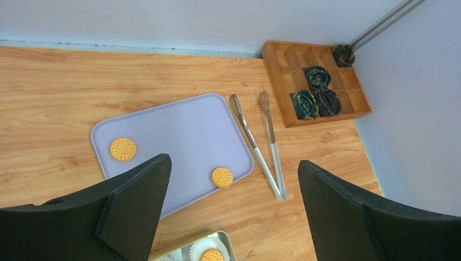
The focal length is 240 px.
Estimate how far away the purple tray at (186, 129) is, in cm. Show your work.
Actual size ≈ 22.3 cm
Edges: (150, 108), (195, 201)
Size in pixels = √((195 − 150)² + (201 − 108)²) = 103 px
Distance from the camera = focal length × actual size ÷ size in pixels = 240 × 22.3 ÷ 103 = 52.0 cm
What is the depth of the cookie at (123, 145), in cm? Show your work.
Actual size ≈ 4.6 cm
Edges: (123, 137), (123, 161)
Size in pixels = 161 − 137 = 24 px
Distance from the camera = focal length × actual size ÷ size in pixels = 240 × 4.6 ÷ 24 = 46.0 cm
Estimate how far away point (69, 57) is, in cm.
48.3
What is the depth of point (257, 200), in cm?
55.6
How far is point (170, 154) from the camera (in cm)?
50.1
